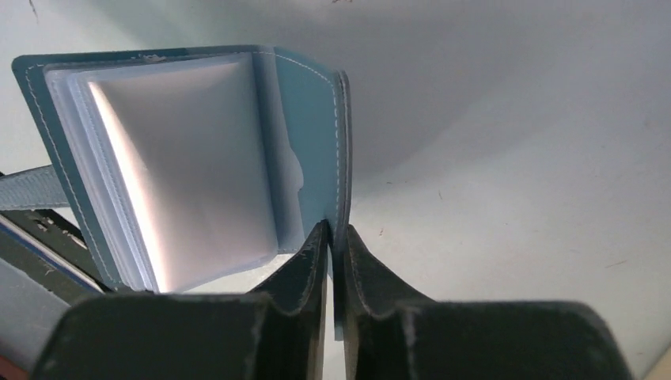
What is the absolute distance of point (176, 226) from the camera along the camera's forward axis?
14.4cm

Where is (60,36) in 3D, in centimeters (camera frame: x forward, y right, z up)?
(18.9, -15.5, 8.6)

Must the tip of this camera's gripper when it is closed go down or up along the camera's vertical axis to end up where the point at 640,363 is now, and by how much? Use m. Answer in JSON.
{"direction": "down", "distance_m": 0.083}

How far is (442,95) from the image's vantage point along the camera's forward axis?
148 millimetres

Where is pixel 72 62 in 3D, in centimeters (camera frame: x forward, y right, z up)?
(12.1, -9.6, 4.6)

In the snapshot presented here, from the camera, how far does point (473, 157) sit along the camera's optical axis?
0.158m

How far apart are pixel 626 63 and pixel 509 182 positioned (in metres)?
0.061

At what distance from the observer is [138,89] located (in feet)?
0.403

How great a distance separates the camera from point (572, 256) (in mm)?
171

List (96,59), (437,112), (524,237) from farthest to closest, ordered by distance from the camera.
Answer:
(524,237) → (437,112) → (96,59)

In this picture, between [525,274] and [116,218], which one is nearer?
[116,218]

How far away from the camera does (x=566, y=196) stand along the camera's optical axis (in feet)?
0.510

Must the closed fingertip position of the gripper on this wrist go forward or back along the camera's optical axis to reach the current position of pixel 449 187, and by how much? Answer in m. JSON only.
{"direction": "forward", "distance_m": 0.021}

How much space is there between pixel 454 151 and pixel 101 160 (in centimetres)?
14.8

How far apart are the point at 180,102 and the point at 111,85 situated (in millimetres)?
23

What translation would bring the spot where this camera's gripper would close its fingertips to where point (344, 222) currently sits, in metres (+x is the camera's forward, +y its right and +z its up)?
(-0.014, 0.004, 0.004)

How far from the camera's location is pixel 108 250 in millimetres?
148

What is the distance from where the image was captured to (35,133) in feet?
0.786

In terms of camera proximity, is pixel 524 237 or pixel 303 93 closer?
pixel 303 93

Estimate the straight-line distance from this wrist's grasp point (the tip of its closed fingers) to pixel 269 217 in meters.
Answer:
0.034

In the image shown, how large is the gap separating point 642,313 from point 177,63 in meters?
0.251

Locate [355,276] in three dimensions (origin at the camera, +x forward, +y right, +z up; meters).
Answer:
(0.088, 0.004, -0.022)

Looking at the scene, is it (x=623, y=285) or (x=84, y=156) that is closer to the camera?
(x=84, y=156)

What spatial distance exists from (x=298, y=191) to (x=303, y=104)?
0.041 m

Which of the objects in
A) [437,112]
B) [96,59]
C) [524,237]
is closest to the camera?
[96,59]

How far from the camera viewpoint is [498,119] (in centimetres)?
14.6

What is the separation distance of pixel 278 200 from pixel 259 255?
2.8 cm
